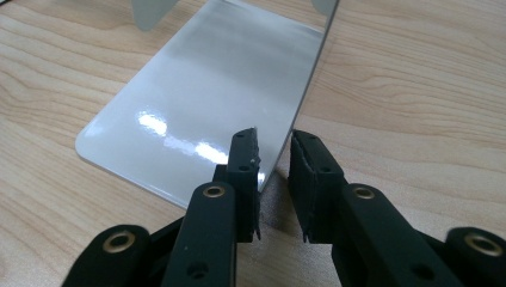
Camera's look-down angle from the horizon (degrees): 59
